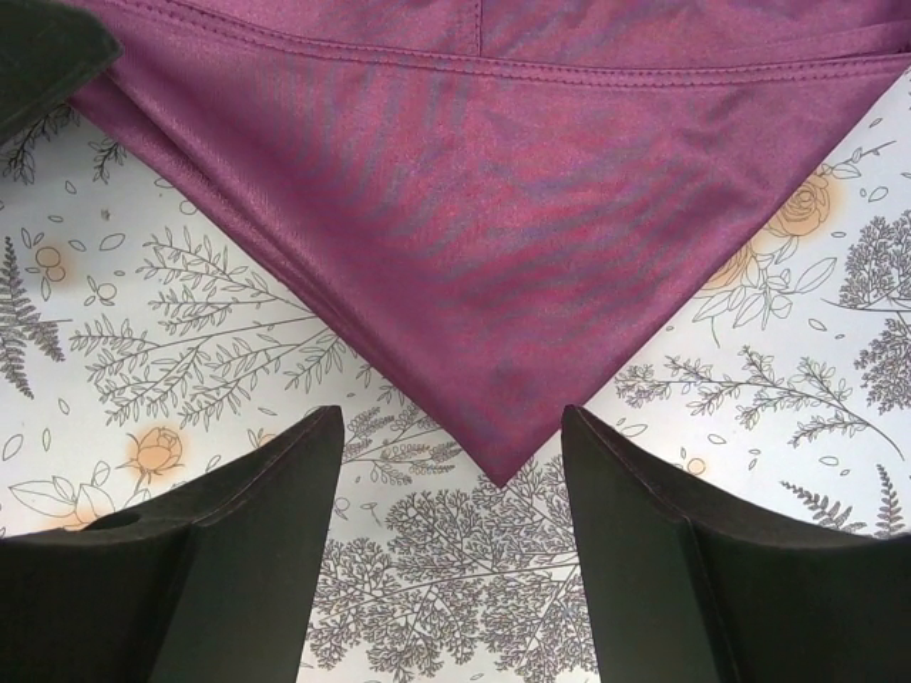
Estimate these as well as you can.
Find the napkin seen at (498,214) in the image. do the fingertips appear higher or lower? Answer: lower
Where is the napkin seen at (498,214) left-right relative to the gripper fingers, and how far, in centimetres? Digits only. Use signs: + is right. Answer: +1.7
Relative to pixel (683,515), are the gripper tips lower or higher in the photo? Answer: higher
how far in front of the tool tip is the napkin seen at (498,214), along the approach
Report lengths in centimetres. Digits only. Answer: 9.5
